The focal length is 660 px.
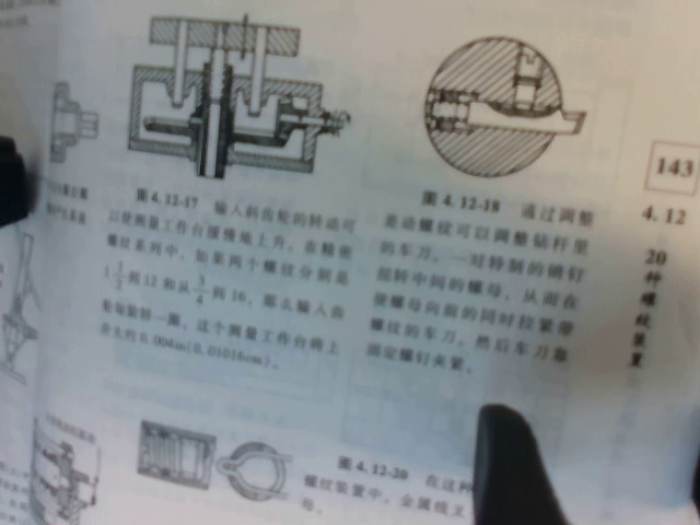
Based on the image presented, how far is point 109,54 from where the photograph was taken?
127 millimetres

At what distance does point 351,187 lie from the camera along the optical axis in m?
0.12

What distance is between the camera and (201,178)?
0.408 feet

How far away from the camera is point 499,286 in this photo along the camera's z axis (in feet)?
0.38

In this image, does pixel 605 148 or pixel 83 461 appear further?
pixel 83 461

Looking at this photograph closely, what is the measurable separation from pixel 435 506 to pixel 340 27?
88mm

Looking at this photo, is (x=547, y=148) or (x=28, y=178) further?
(x=28, y=178)

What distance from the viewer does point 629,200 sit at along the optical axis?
0.11 m

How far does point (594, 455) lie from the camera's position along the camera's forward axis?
118 mm

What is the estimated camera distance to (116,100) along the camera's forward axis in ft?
0.42

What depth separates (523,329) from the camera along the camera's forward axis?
0.12 meters

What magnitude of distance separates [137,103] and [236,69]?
0.02 metres

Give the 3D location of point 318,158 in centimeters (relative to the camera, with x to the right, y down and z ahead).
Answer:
(-0.5, -2.1, 11.8)

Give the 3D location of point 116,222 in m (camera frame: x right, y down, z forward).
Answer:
(-0.045, -0.011, 0.130)

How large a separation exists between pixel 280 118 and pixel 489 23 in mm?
39

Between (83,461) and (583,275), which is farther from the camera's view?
(83,461)

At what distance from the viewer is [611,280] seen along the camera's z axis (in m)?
0.11

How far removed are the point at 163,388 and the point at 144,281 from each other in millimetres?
22

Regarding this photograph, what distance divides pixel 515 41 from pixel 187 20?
0.191ft

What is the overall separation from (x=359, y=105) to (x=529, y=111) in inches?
1.13

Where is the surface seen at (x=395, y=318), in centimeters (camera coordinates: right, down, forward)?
(0.8, 0.8, 12.0)
